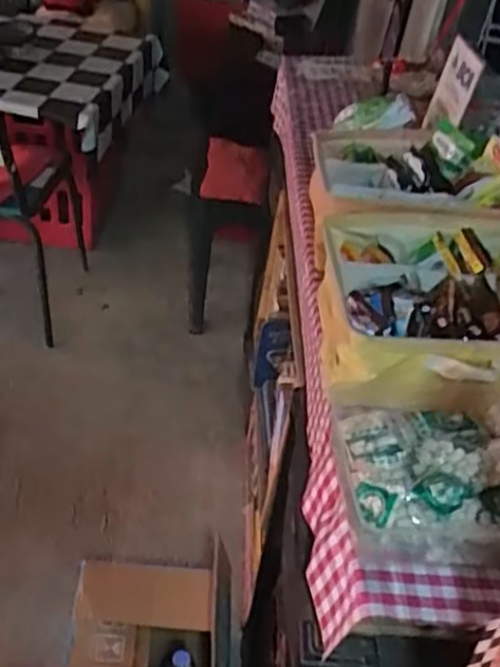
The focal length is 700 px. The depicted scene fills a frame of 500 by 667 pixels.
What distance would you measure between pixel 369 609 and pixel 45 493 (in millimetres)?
1219

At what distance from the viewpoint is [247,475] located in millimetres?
1748

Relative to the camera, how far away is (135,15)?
2475 mm

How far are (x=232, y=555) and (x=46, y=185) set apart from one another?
1089mm

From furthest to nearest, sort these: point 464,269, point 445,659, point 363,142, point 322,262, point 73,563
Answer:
point 73,563 > point 363,142 > point 322,262 > point 464,269 > point 445,659

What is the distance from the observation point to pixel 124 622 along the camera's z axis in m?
1.164

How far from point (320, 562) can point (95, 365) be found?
4.519ft

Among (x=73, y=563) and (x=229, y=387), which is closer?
(x=73, y=563)

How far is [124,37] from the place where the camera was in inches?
96.08

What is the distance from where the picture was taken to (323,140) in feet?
3.921

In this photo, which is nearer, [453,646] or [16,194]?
[453,646]

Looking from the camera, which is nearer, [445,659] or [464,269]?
[445,659]

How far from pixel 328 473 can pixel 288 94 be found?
1117 millimetres

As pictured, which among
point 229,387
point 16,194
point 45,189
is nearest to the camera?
point 16,194

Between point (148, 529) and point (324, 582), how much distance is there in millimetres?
995

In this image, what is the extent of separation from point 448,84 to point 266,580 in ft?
3.013

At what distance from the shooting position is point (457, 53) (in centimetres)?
127.0

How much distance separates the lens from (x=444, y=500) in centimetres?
62.5

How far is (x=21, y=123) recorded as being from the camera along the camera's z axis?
204.1 cm

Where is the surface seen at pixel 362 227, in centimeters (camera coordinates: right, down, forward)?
(14.8, -13.8, 96.1)

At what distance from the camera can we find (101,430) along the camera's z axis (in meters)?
1.816

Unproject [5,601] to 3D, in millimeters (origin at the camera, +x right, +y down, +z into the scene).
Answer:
(-530, 579, 1448)

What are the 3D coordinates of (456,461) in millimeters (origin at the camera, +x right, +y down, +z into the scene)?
(198, 124, 678)
